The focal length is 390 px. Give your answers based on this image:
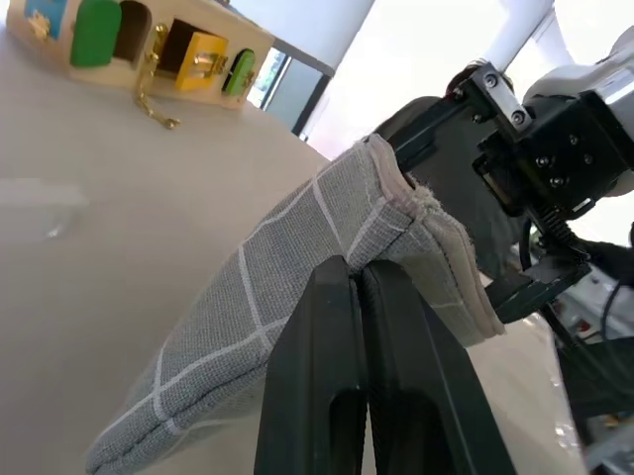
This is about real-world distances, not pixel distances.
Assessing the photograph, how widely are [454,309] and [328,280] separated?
1.86 inches

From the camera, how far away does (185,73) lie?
18.35 inches

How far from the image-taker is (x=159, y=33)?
43.9 cm

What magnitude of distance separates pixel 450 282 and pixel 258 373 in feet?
0.185

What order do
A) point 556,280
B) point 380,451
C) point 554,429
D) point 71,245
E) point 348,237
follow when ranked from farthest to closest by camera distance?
1. point 554,429
2. point 71,245
3. point 556,280
4. point 348,237
5. point 380,451

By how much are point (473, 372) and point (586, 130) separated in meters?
0.158

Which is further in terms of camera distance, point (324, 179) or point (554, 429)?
point (554, 429)

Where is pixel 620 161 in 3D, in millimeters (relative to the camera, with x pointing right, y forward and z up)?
(135, 172, 35)

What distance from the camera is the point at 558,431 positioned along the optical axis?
0.336 m

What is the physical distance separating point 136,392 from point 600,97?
211 mm

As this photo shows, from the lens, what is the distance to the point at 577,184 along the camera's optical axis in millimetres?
177

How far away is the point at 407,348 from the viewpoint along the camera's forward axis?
2.51 inches

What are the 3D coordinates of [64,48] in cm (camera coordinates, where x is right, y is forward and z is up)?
(-25.1, 38.6, 19.2)

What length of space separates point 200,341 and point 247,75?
0.564 metres

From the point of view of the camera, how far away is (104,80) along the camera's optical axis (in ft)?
1.411

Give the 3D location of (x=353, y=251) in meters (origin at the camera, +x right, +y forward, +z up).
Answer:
(0.009, 0.095, -0.003)

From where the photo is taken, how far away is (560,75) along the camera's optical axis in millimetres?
183

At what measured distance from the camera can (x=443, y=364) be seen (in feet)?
0.205

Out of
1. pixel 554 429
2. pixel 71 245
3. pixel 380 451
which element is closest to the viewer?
pixel 380 451

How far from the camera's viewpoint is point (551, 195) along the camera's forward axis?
7.12 inches

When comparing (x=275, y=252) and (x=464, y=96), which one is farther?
(x=464, y=96)
